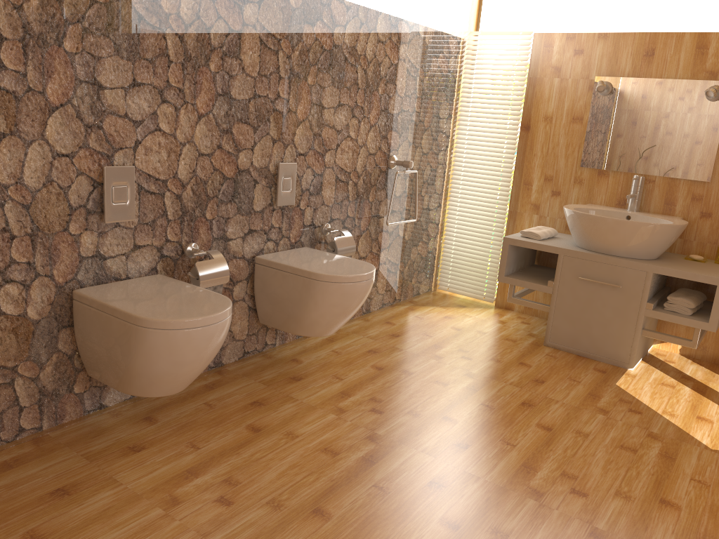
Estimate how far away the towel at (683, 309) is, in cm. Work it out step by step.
Endpoints: (663, 304), (701, 308)
Actual size ≈ 19.7 cm
Size in pixels = sqrt((701 - 663)^2 + (308 - 304)^2) = 38 px
Focal length ≈ 620 px
Distance = focal length * actual size / size in pixels = 620 * 19.7 / 38 = 321.4 cm
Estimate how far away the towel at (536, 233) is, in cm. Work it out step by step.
Endpoints: (520, 235), (556, 230)
Actual size ≈ 21.3 cm
Size in pixels = sqrt((556 - 520)^2 + (235 - 230)^2) = 36 px
Distance = focal length * actual size / size in pixels = 620 * 21.3 / 36 = 366.8 cm
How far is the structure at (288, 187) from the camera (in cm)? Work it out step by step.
Endpoints: (288, 163), (285, 205)
Actual size ≈ 20.1 cm
Size in pixels = sqrt((288 - 285)^2 + (205 - 163)^2) = 42 px
Distance = focal length * actual size / size in pixels = 620 * 20.1 / 42 = 296.7 cm
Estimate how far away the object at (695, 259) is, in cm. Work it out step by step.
Endpoints: (685, 257), (705, 260)
Actual size ≈ 11.1 cm
Size in pixels = sqrt((705 - 685)^2 + (260 - 257)^2) = 20 px
Distance = focal length * actual size / size in pixels = 620 * 11.1 / 20 = 344.1 cm
